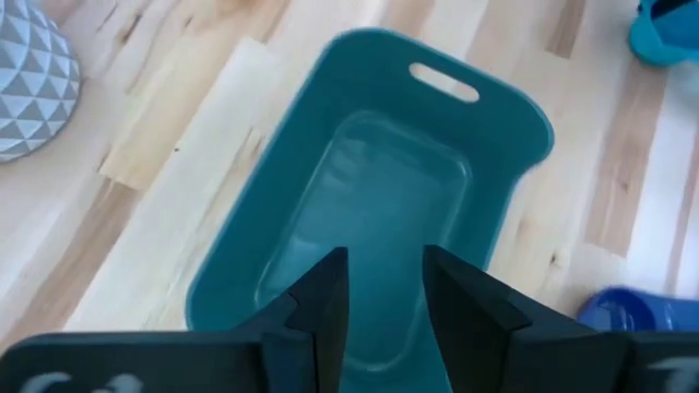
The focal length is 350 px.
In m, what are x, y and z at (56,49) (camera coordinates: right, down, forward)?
(-0.209, -0.106, 0.246)

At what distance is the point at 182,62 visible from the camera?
0.930ft

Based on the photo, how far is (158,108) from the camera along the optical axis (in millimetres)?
272

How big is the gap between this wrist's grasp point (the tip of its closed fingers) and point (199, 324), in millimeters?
107

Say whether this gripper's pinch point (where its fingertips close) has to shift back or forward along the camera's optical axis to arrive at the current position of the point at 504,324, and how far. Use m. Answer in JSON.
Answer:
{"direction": "back", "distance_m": 0.049}

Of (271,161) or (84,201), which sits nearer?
(271,161)

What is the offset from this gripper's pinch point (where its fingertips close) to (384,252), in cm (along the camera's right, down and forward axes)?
(1.4, 2.0, 15.1)

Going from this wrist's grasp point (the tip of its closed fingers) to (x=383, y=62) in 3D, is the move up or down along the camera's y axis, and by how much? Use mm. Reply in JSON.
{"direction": "up", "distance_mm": 109}

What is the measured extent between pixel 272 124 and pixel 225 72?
2.36 inches

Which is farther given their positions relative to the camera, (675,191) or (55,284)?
(675,191)

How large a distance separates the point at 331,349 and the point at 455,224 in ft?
0.709

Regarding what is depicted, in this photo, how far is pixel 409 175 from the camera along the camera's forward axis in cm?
27.8

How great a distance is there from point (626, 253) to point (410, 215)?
181 millimetres

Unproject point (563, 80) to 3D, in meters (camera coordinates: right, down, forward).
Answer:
(0.192, -0.109, 0.319)

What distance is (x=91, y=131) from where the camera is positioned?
0.860ft

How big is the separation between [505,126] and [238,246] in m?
0.182

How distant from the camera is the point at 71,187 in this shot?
251 mm

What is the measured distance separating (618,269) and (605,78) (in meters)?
0.176

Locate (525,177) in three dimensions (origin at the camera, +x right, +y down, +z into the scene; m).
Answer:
(0.143, -0.019, 0.291)

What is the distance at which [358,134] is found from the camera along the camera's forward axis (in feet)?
0.921

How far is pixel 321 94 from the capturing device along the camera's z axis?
228 millimetres

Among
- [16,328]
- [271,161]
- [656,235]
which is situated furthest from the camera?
[656,235]

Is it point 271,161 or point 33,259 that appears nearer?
point 271,161

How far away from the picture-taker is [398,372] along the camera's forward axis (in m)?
0.232

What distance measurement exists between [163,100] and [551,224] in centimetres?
32.2

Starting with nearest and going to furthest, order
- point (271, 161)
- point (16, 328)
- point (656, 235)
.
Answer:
point (271, 161)
point (16, 328)
point (656, 235)

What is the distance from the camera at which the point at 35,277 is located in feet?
0.771
